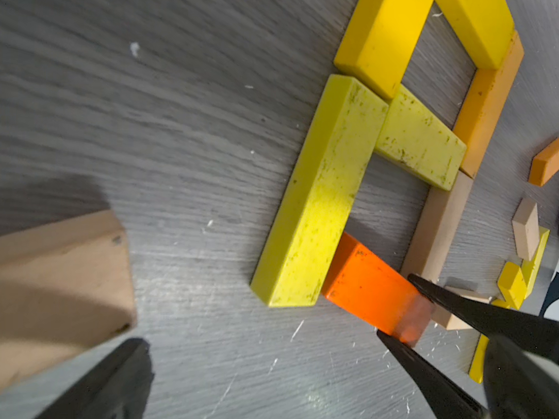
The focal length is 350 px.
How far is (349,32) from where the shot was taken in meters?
0.13

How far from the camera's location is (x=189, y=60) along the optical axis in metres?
0.10

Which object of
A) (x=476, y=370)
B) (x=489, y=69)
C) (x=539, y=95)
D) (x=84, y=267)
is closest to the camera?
(x=84, y=267)

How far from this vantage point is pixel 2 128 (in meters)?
0.08

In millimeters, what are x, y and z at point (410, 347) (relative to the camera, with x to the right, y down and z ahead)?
(75, 72, 200)

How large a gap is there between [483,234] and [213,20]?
0.31 m

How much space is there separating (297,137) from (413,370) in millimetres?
123

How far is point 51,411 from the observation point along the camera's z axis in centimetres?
7.7

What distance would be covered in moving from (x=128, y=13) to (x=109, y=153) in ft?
0.12

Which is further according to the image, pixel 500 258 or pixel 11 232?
pixel 500 258

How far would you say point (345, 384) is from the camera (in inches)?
8.97

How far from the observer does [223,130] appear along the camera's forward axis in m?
0.11

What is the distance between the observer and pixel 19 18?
0.248 feet

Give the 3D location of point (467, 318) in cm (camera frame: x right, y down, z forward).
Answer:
(9.3, 4.9, 17.0)

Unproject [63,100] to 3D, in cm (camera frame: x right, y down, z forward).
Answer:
(-5.2, -2.5, 8.6)

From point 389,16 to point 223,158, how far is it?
0.08 metres

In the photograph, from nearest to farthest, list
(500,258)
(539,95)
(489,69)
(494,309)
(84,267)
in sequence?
(84,267) → (494,309) → (489,69) → (539,95) → (500,258)

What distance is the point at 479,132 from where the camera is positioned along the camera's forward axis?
0.21 metres

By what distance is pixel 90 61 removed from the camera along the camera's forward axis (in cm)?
8.6

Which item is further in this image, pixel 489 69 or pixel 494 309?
pixel 489 69

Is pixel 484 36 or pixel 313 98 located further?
pixel 484 36

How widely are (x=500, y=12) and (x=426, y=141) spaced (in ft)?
0.29
